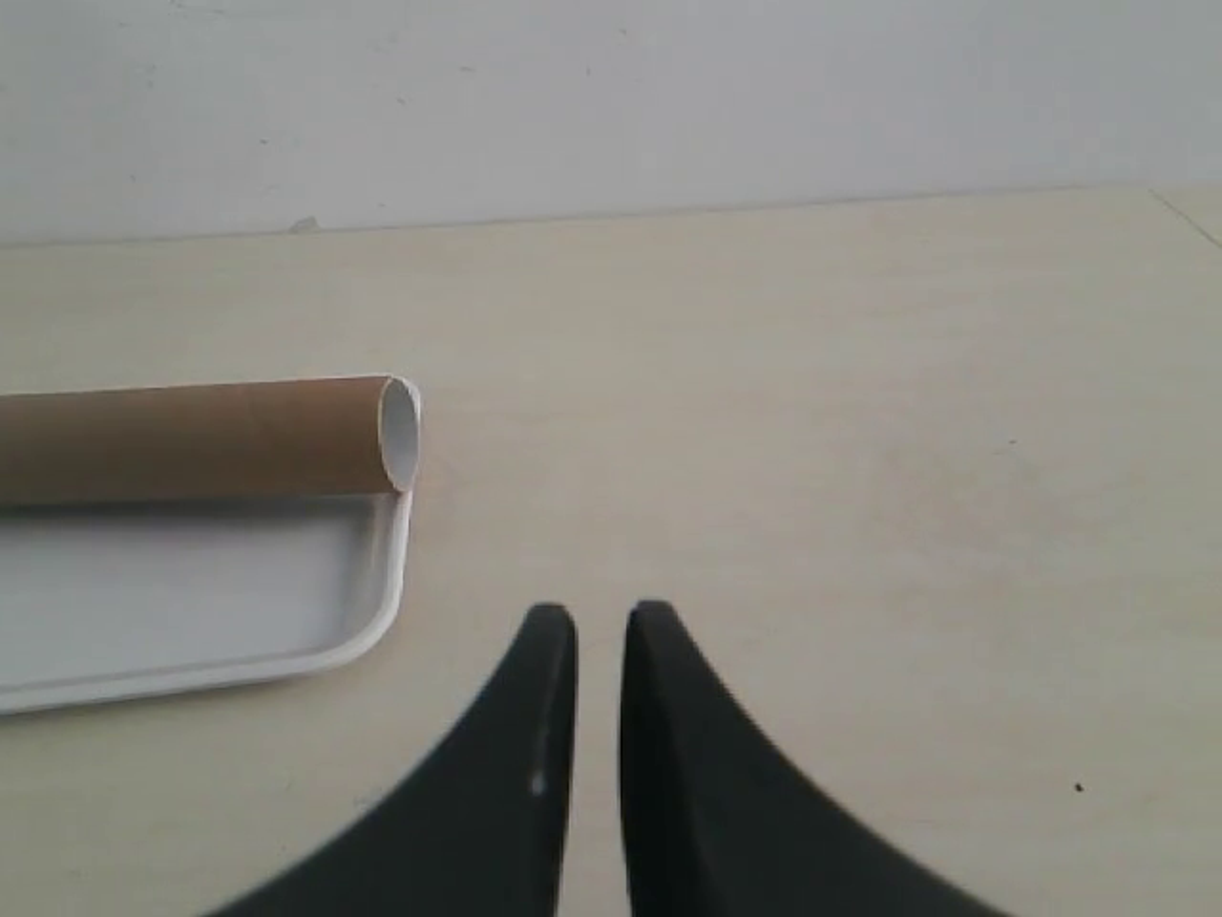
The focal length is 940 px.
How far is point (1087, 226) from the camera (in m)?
0.58
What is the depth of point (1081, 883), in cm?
24.9
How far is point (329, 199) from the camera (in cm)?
64.1
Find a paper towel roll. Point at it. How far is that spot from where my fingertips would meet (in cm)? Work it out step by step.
Where the fingertips would meet: pixel (603, 667), depth ≈ 12.0 cm
Paper towel roll: pixel (302, 438), depth ≈ 36.5 cm
Ahead = object depth − fingertip depth = 36.5 − 12.0 = 24.5 cm
Right of the fingertips ≈ -11.8 cm
Down from the fingertips ≈ -2.4 cm
Straight-line distance = √(ahead² + right² + down²) = √(24.5² + (-11.8)² + (-2.4)²) = 27.3 cm
